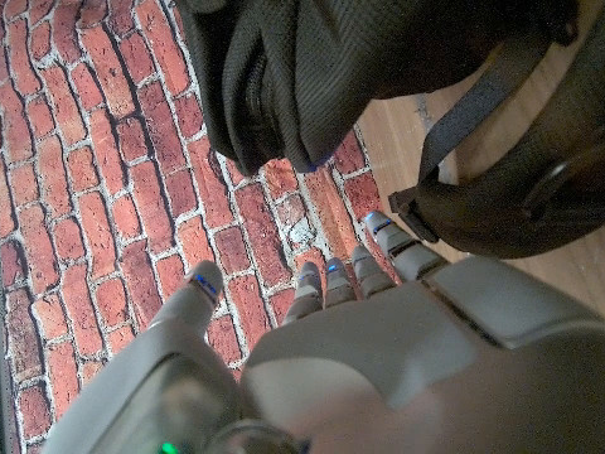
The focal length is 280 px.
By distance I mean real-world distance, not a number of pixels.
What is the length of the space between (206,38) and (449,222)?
0.471 ft

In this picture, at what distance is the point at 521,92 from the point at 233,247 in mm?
482

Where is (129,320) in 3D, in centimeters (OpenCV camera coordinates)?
(-35.1, 17.5, 55.6)

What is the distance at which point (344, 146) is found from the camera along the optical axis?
55.0 cm

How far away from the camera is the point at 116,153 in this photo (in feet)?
1.987

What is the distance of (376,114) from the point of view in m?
0.415

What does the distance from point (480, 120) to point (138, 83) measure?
0.680 m

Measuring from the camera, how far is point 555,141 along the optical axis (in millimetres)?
79

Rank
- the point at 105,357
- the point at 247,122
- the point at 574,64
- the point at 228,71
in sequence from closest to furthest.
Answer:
the point at 574,64
the point at 228,71
the point at 247,122
the point at 105,357

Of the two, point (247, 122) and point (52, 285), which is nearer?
point (247, 122)

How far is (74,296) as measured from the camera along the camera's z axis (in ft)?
1.874

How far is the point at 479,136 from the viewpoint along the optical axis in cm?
18.7

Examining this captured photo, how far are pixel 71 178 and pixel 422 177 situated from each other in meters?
0.726

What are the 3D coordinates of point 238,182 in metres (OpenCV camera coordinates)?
(-0.129, -0.082, 0.563)

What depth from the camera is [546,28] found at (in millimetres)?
120

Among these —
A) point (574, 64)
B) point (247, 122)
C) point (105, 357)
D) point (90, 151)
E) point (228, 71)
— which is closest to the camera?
point (574, 64)

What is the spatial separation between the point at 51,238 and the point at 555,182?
2.643 feet

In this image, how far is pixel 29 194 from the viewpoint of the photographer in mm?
614

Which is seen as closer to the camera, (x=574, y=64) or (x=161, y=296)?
(x=574, y=64)

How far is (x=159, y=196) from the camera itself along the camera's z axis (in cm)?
58.2

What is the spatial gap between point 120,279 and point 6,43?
0.607 metres

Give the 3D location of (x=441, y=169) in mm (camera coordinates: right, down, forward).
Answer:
(122, -46, 250)

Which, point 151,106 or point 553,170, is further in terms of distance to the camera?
point 151,106
